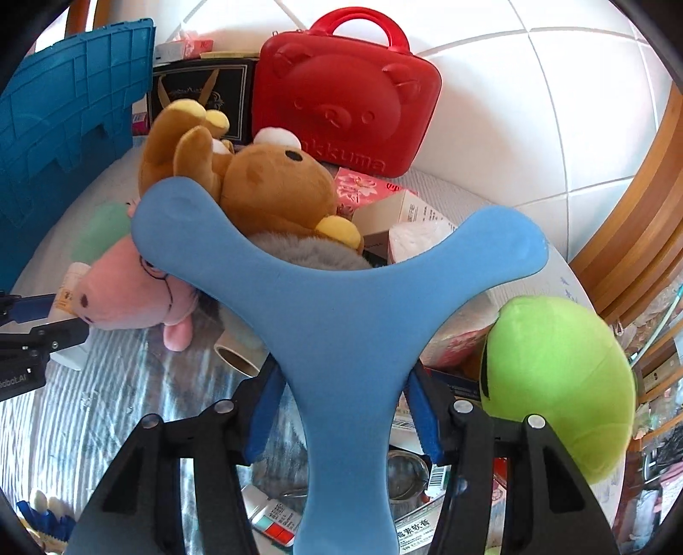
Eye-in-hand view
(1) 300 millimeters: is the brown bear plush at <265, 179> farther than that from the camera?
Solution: No
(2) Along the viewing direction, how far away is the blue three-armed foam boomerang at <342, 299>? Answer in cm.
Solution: 11.1 centimeters
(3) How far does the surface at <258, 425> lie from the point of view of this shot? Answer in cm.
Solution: 7.6 centimeters
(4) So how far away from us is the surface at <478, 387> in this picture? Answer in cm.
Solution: 16.3 centimeters
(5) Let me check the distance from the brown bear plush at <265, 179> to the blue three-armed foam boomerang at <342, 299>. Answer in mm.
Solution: 105 millimeters
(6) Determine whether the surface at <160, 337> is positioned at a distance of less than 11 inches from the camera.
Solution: Yes
